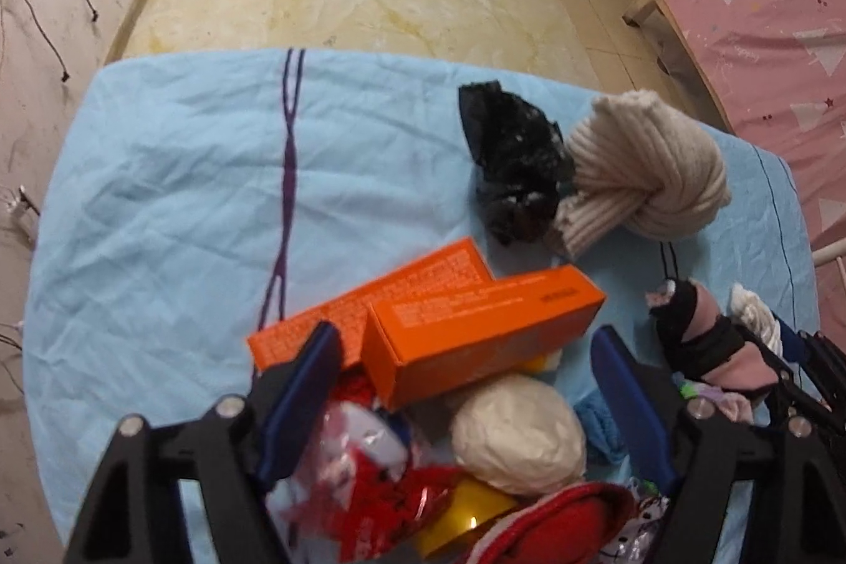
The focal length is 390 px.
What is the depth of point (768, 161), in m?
0.277
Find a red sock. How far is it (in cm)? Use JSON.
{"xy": [553, 541], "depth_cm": 8.3}
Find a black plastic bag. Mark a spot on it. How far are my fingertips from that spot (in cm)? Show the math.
Where the fingertips would meet: pixel (465, 336), depth ≈ 13.1 cm
Black plastic bag: pixel (516, 161), depth ≈ 14.2 cm
Forward = object depth - fingertip depth = 14.2 - 13.1 = 1.1 cm
Right of the fingertips ≈ 1.9 cm
Down from the fingertips ≈ -6.3 cm
Total distance = sqrt(forward^2 + right^2 + down^2) = sqrt(1.1^2 + 1.9^2 + (-6.3)^2) = 6.7 cm
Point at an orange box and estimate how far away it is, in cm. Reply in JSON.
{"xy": [485, 335], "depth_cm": 10.8}
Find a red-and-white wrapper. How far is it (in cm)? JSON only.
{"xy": [373, 472], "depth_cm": 8.8}
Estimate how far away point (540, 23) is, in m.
1.356
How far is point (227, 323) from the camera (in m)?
0.127
